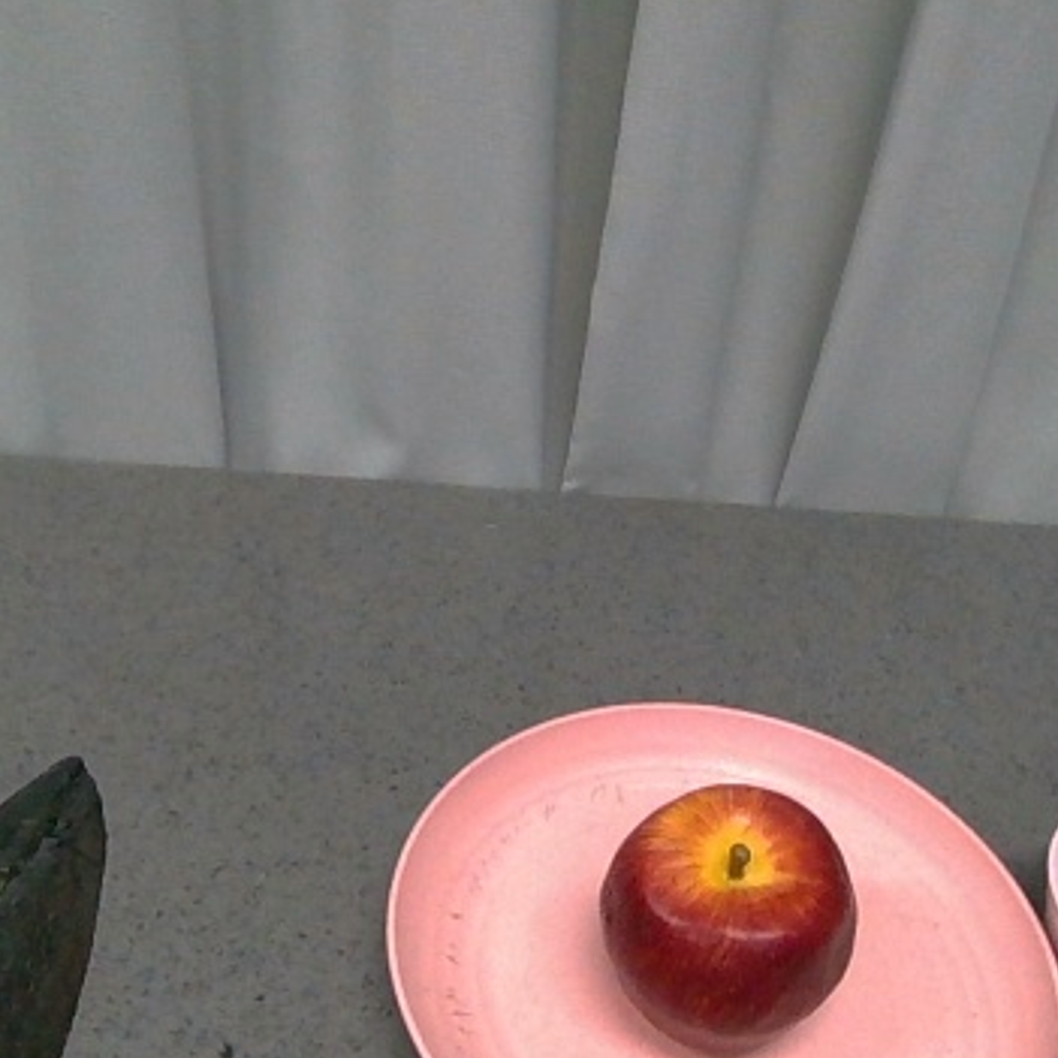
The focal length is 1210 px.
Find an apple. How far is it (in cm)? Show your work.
Location: (727, 890)
Endpoints: (658, 808), (800, 1021)
Size in the image = sqrt((800 - 658)^2 + (1021 - 808)^2) = 256 px
Physical size: about 7.6 cm
Distance = focal length * physical size / size in the image = 1210 * 7.6 / 256 = 35.9 cm
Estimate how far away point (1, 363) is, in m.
0.689
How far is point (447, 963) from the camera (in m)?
0.416
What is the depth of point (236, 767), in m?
0.505
